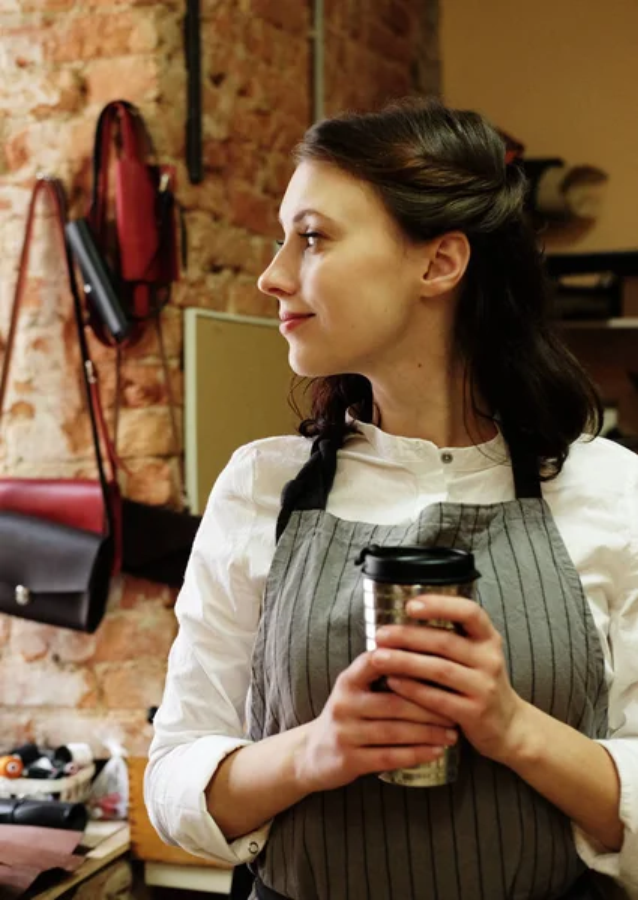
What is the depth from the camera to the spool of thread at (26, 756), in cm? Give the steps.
Edges: (7, 753), (41, 754)
Real size across the view ≈ 6.2 cm
Size in pixels = √((41 − 7)² + (754 − 753)²) = 34 px
Focal length ≈ 1080 px
Depth = focal length × real size / size in pixels = 1080 × 6.2 / 34 = 196.9 cm
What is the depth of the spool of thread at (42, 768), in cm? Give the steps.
Edges: (27, 769), (57, 769)
Real size across the view ≈ 5.4 cm
Size in pixels = 57 − 27 = 30 px
Depth = focal length × real size / size in pixels = 1080 × 5.4 / 30 = 194.4 cm
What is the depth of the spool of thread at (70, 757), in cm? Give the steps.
Edges: (53, 755), (93, 755)
Real size across the view ≈ 7.3 cm
Size in pixels = 93 − 53 = 40 px
Depth = focal length × real size / size in pixels = 1080 × 7.3 / 40 = 197.1 cm
